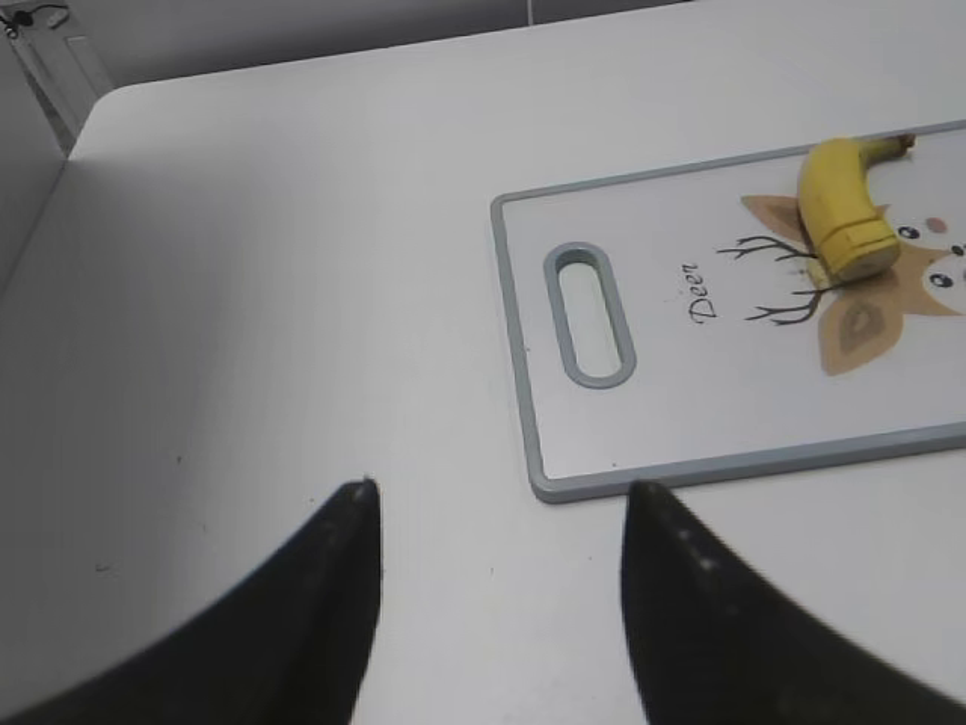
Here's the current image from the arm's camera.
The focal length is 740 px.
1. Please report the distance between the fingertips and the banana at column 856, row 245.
The distance separating the banana at column 856, row 245 from the fingertips is 0.351 m.
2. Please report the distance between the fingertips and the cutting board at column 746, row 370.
The distance separating the cutting board at column 746, row 370 from the fingertips is 0.302 m.
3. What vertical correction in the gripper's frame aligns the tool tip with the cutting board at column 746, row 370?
The up/down move of the end effector in its own frame that lines it up with the cutting board at column 746, row 370 is 0.079 m down.
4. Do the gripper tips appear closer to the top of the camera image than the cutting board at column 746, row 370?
No.
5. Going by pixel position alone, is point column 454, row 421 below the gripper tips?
No.
